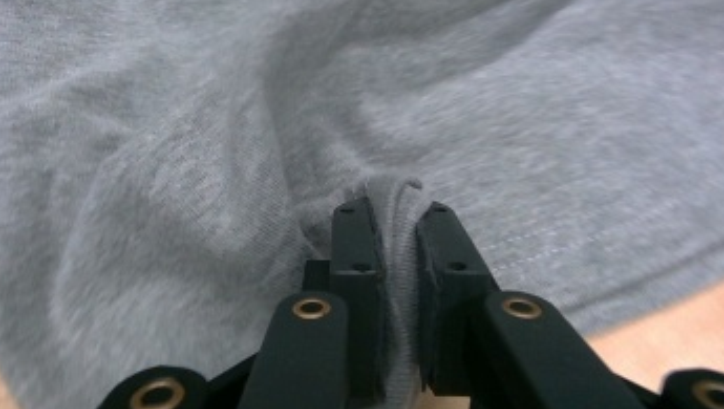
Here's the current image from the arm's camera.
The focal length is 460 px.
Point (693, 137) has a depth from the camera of 12.2 cm.
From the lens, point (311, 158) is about 11.6 cm away.
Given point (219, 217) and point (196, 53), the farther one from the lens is point (196, 53).
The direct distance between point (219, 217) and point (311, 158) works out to 3.0 cm.
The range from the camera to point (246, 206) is 10.1 cm.
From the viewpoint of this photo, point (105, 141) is 11.6 cm away.
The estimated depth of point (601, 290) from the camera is 9.9 cm.
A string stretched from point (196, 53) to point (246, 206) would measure 6.3 cm.
